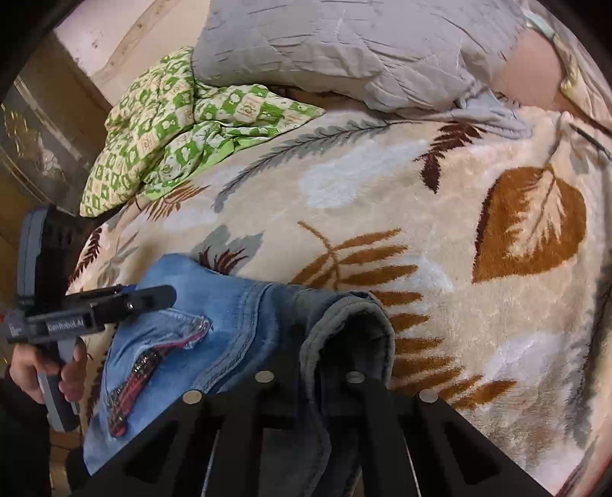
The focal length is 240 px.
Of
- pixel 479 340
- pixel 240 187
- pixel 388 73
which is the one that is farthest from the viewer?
pixel 240 187

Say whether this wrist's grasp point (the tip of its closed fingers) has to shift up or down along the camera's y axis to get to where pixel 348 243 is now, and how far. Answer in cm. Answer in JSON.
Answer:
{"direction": "up", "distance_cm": 5.5}

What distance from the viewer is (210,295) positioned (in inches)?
5.55

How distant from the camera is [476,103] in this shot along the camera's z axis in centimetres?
17.7

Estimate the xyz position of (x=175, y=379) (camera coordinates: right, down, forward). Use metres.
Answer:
(-0.075, 0.062, 0.106)

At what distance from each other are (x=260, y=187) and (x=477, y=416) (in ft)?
0.901

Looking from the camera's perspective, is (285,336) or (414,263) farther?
(414,263)

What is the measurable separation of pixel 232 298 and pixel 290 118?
278 mm

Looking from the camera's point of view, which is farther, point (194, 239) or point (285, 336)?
point (194, 239)

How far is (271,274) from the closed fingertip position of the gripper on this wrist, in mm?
68

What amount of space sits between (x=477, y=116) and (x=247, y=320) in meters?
0.308

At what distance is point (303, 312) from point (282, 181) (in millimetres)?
172

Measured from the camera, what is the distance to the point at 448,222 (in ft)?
0.485

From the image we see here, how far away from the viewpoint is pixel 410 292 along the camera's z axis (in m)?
0.138

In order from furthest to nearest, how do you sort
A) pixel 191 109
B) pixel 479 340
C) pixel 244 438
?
1. pixel 191 109
2. pixel 479 340
3. pixel 244 438

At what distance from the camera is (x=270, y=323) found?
116 mm

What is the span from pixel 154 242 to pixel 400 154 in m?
0.324

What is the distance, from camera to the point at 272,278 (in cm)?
17.9

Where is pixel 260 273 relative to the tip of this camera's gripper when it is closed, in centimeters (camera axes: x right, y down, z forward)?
(-4.0, -3.3, 5.6)

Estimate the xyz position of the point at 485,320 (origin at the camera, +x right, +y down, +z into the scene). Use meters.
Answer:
(0.107, 0.031, 0.110)

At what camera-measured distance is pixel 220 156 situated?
0.318m

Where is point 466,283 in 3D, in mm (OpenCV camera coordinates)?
(100, 9, 126)

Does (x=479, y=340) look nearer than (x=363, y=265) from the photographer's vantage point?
Yes

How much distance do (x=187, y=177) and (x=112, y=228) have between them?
232 mm

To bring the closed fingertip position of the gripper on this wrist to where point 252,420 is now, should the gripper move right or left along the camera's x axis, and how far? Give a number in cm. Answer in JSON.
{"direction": "left", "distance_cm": 1.8}

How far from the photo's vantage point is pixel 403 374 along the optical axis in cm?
11.7

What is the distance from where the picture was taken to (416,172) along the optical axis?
0.569 ft
